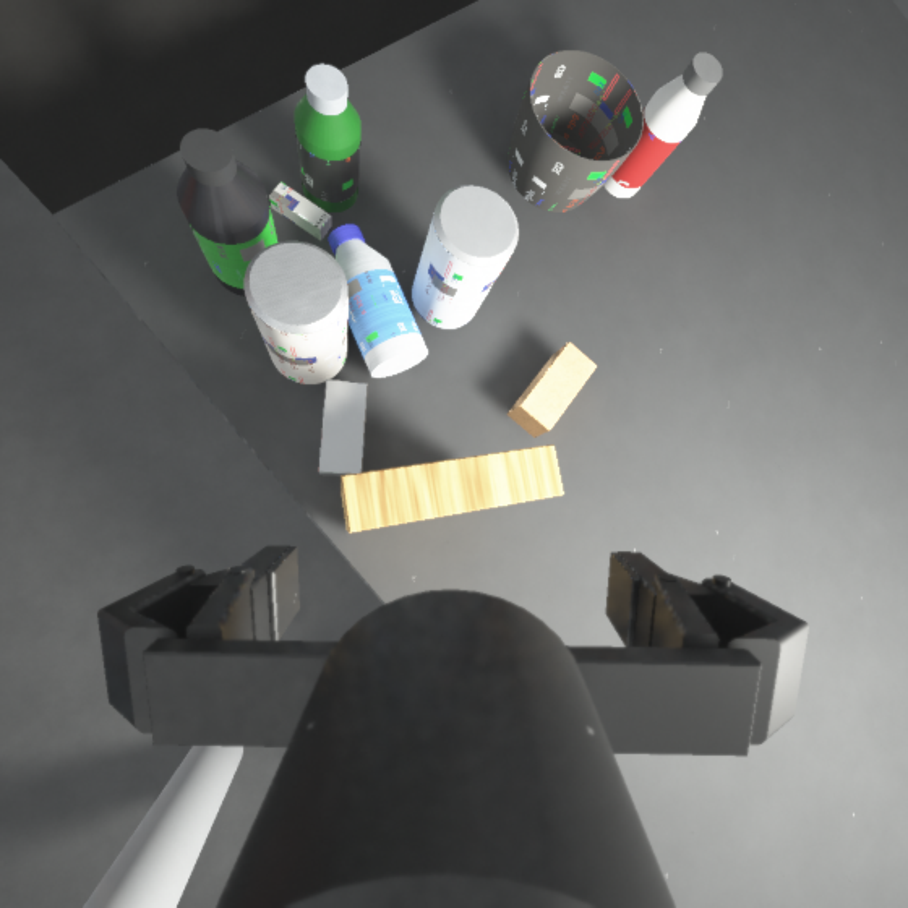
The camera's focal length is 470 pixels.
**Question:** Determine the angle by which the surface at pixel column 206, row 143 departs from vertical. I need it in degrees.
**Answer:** 90 degrees

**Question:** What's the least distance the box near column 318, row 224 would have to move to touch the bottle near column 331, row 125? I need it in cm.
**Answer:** 0.8 centimeters

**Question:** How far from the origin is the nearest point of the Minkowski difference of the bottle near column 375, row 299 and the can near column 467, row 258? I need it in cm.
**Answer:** 1.4 centimeters

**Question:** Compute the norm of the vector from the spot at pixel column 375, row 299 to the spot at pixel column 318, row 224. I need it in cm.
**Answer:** 10.5 centimeters

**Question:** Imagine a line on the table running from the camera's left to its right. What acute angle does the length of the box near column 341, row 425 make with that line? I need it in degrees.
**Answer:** 88 degrees

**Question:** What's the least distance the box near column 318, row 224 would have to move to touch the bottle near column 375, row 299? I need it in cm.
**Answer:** 1.7 centimeters

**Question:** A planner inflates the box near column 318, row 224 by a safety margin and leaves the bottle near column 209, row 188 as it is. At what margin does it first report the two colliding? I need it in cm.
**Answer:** 3.1 centimeters

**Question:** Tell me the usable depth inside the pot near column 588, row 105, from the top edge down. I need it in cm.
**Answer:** 8.2 centimeters

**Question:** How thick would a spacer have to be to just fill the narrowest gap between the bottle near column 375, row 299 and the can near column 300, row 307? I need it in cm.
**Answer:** 0.6 centimeters

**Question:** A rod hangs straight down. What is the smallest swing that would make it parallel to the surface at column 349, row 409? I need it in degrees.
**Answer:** 90 degrees

